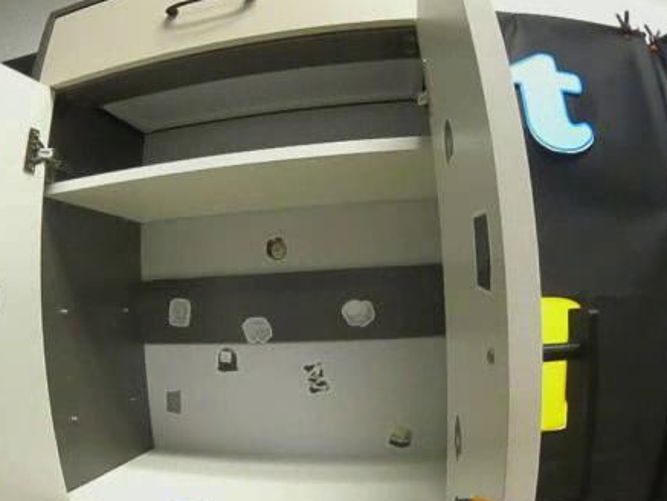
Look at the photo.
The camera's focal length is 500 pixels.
Find the shoe cabinet and give the pixel.
(263, 179)
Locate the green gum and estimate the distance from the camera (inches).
Can't see any green gum
whats closer to the camera the point at (602, 312) or the point at (287, 332)
point at (287, 332)
